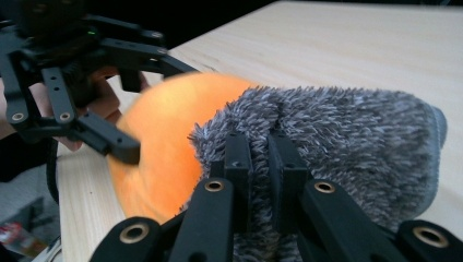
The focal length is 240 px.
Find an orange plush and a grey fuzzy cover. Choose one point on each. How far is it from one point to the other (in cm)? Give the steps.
Orange plush: at (155, 183), depth ≈ 11.4 cm
Grey fuzzy cover: at (365, 133), depth ≈ 9.5 cm
Offset in the image plane ≈ 9.3 cm
Depth offset = 11.4 − 9.5 = 1.9 cm
Straight-line distance = √(offset in the image plane² + depth offset²) = √(9.3² + 1.9²) = 9.5 cm
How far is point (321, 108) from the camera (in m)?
0.102
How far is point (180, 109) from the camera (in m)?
0.131
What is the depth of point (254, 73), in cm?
36.2
